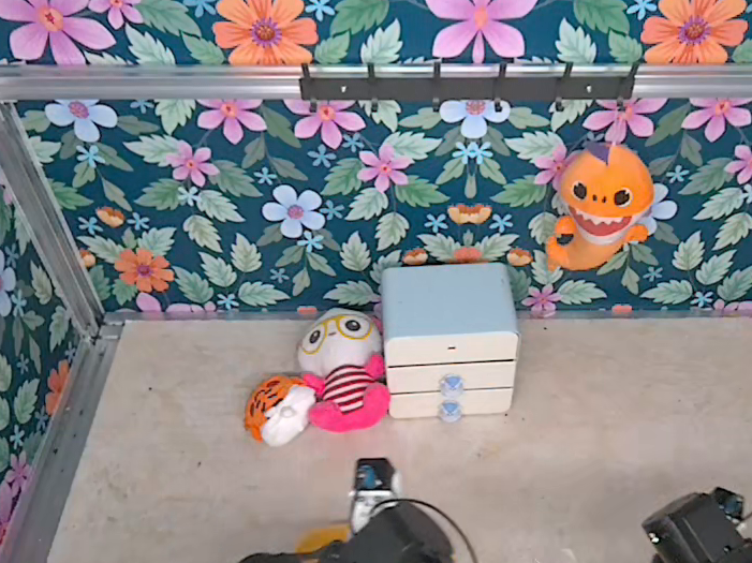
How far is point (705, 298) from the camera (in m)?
1.250
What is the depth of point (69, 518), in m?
1.002
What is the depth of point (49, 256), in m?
1.151
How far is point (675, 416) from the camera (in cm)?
111.5
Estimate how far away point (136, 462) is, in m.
1.062
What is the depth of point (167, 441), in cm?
108.8
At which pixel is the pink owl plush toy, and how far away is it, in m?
(347, 388), 1.062 m
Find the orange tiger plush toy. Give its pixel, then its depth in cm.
(278, 406), 103.6 cm
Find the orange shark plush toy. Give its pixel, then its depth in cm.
(609, 199), 98.8 cm
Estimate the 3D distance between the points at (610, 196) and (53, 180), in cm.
75.0
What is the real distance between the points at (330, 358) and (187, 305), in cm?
31.2
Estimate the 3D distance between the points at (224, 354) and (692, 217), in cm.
72.0
